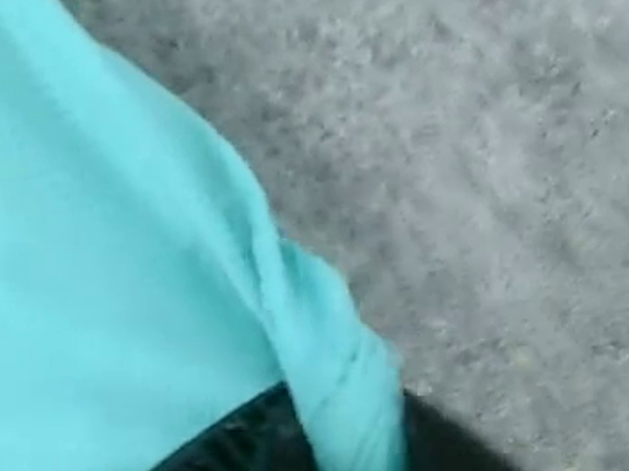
the spot at pixel (366, 135) range from camera (cm) = 14.3
the spot at pixel (393, 210) camera range (cm) = 14.7
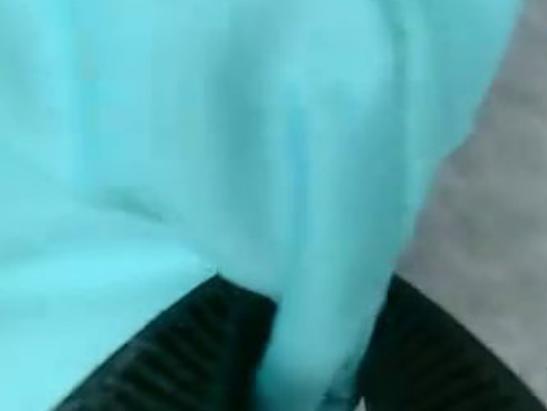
the spot at pixel (224, 329) range from camera (cm) = 11.2
the spot at pixel (437, 203) camera range (cm) = 12.6
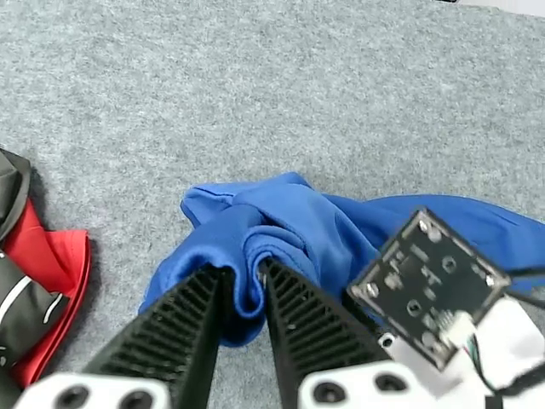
the spot at pixel (53, 262) range from camera (cm) = 29.4
the spot at pixel (236, 328) camera range (cm) = 13.1
